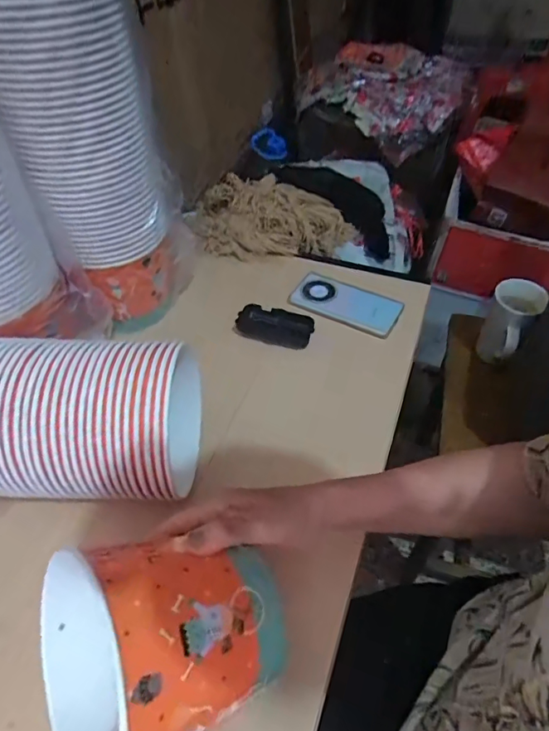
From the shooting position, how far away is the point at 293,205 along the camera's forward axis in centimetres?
80.4

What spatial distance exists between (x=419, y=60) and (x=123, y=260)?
3.605 feet

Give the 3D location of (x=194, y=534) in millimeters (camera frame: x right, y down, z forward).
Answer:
(-60, 127, 357)

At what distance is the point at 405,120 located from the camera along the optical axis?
1218mm

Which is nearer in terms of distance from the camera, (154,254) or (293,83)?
(154,254)

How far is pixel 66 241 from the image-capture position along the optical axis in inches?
21.44

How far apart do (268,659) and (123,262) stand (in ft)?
1.527

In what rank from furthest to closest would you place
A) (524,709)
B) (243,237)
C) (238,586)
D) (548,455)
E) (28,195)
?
1. (243,237)
2. (28,195)
3. (548,455)
4. (238,586)
5. (524,709)

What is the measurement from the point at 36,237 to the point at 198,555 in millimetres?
387

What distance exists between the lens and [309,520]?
1.388 ft

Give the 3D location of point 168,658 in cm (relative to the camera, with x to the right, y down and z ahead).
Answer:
(-6.5, 18.1, 29.3)

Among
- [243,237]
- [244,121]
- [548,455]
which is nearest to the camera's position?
[548,455]

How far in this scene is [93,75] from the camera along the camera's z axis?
43.5 cm

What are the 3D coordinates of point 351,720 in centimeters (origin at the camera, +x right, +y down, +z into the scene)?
(7.7, 35.6, 47.4)

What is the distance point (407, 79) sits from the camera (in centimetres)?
121.2

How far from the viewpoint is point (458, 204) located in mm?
1275

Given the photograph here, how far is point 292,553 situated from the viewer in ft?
1.398

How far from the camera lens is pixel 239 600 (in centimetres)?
34.1

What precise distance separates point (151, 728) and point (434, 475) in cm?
28.0

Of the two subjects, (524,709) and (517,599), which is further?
(517,599)

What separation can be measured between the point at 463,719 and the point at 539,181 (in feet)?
3.496

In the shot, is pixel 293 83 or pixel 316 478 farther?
pixel 293 83

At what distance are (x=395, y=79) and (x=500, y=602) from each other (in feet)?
4.022
